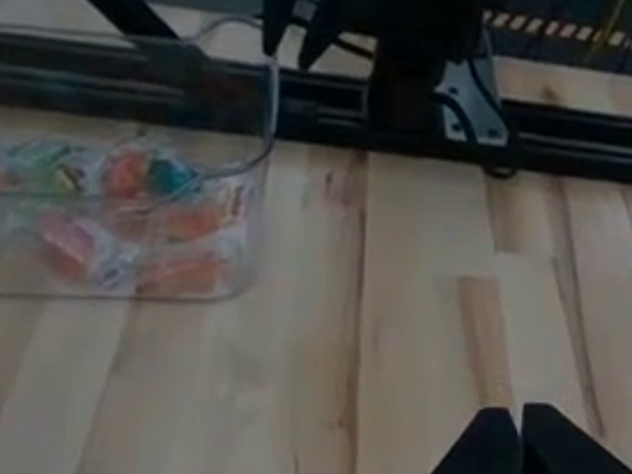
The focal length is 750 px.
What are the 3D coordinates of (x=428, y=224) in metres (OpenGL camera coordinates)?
(0.083, 0.009, -0.542)

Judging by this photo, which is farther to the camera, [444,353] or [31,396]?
[444,353]

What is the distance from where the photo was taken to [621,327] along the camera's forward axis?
479 mm

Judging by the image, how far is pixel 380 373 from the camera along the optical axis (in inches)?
17.24

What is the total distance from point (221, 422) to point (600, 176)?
0.379 meters

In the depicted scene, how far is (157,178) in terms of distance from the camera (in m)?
0.535

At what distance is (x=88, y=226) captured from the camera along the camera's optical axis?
0.509 metres

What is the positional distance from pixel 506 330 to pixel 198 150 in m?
0.268

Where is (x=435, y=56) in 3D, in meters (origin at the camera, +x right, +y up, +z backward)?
(0.088, 0.130, -0.551)

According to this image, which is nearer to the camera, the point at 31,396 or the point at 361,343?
the point at 31,396

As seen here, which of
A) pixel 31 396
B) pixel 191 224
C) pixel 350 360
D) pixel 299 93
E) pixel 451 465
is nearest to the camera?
pixel 451 465

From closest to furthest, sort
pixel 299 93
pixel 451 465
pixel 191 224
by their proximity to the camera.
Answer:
pixel 451 465
pixel 191 224
pixel 299 93

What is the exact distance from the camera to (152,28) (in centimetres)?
58.7

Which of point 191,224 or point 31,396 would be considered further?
point 191,224

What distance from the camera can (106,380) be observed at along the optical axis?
1.389 ft

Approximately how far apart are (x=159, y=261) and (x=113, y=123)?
160mm

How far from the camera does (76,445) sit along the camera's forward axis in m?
0.392

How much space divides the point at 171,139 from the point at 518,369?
1.034 ft

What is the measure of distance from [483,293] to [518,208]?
0.341 ft

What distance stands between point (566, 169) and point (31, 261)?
0.402 metres

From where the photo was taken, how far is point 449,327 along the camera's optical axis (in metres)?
0.469

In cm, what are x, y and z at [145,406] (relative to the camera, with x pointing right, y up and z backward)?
(-9.0, -9.1, -41.2)

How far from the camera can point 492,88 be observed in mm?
629
